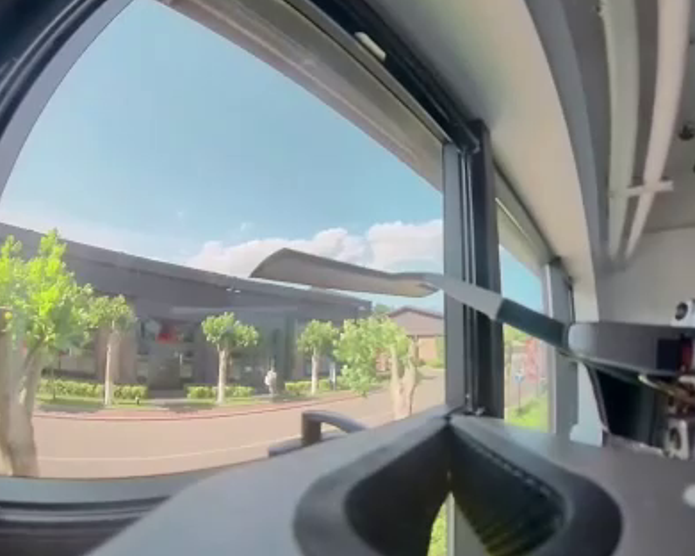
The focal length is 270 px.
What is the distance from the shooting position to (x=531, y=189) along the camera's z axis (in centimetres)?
98.7

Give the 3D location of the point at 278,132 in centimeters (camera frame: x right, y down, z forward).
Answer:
(-13.2, -25.3, 46.4)

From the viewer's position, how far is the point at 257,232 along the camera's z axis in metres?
0.436

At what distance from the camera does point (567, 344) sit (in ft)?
0.427

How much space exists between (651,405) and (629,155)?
1464 mm

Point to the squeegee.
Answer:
[392,282]

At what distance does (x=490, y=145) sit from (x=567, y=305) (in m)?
2.154

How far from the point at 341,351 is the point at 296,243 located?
0.206 m

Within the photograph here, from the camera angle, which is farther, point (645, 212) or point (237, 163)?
point (645, 212)

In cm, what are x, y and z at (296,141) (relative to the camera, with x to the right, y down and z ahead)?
(-10.3, -24.8, 48.7)

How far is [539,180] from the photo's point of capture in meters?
0.910

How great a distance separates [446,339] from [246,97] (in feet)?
2.118

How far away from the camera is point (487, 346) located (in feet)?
1.827

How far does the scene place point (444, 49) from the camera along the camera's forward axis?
1.703 feet

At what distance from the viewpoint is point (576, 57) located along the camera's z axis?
0.525 meters

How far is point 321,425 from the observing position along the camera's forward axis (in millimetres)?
340

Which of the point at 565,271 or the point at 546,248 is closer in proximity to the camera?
the point at 546,248
